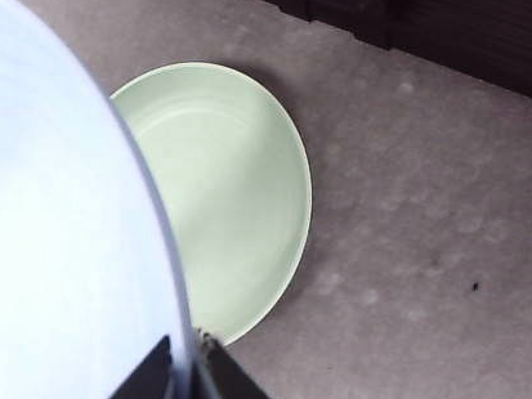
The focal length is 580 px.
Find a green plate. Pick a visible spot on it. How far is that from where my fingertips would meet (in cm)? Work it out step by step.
Where the fingertips would meet: at (192, 350), depth ≈ 13.4 cm
Green plate: at (222, 147), depth ≈ 40.5 cm
Forward = object depth − fingertip depth = 40.5 − 13.4 = 27.1 cm
Right of the fingertips ≈ 2.0 cm
Down from the fingertips ≈ -9.0 cm
Distance = √(forward² + right² + down²) = √(27.1² + 2.0² + (-9.0)²) = 28.6 cm
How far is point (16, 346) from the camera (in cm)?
18.6
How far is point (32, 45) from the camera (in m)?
0.153
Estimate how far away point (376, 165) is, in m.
0.354
